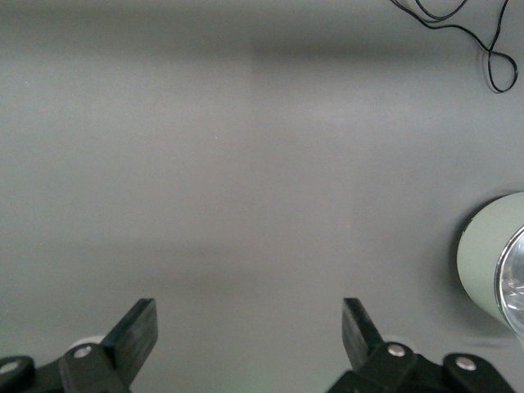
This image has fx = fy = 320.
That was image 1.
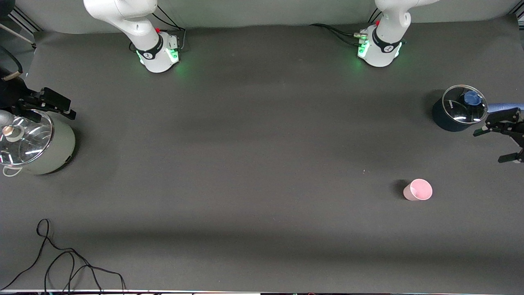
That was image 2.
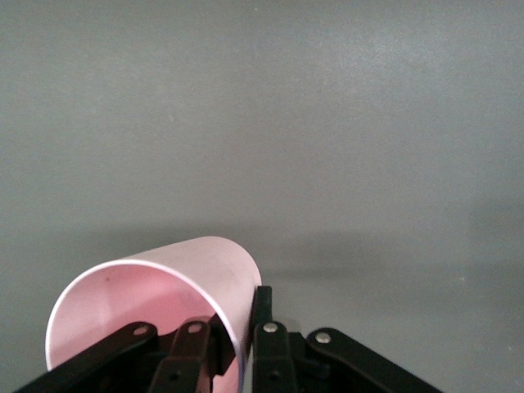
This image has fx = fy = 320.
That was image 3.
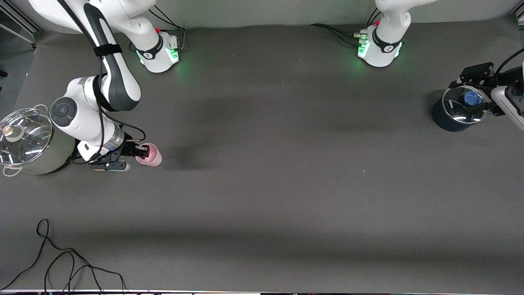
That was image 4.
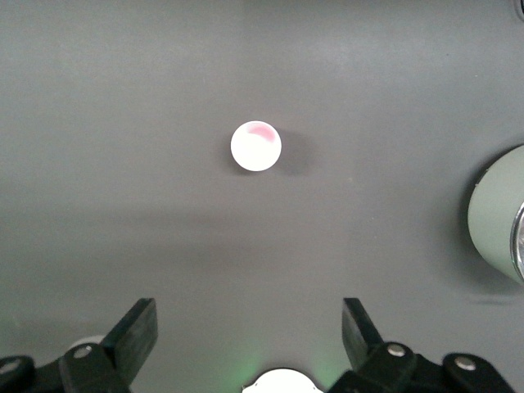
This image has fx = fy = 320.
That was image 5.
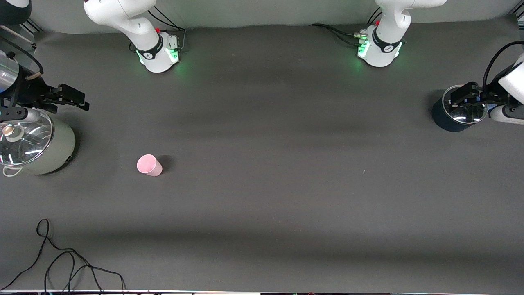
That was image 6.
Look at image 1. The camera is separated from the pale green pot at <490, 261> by 50.9 cm.
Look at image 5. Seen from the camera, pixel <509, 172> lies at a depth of 49.5 cm.
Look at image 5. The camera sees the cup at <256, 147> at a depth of 55.1 cm.
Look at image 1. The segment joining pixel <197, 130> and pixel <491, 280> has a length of 57.2 cm.
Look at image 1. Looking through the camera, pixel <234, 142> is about 61.7 cm away.
